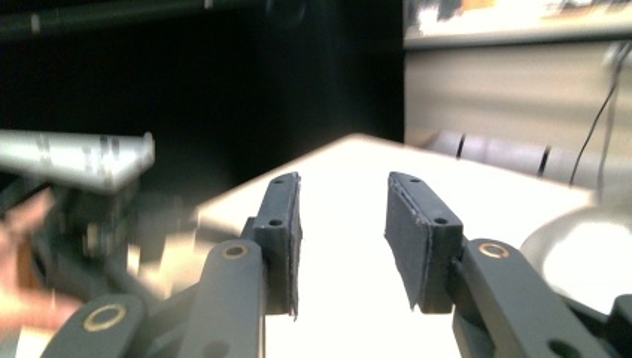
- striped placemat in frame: no
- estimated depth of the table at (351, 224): 42.8 cm
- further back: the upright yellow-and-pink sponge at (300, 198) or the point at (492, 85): upright yellow-and-pink sponge not visible
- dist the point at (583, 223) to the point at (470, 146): 174.6 cm
